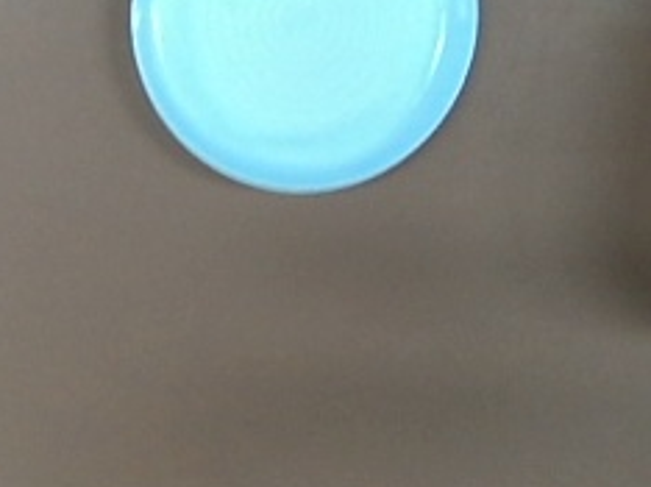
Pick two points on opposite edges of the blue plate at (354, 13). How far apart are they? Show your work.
Physical size ≈ 18.6 cm
Opposite edges: (132, 13), (477, 13)
Apparent size = 477 − 132 = 345 px
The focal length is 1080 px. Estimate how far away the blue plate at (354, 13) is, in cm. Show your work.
Depth = focal length × physical size ÷ apparent size = 1080 × 18.6 ÷ 345 = 58.2 cm
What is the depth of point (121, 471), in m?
0.629
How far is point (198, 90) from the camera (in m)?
0.590
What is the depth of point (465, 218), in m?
0.614
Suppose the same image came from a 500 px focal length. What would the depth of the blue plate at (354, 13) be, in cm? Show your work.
Depth = focal length × physical size ÷ apparent size = 500 × 18.6 ÷ 345 = 27.0 cm
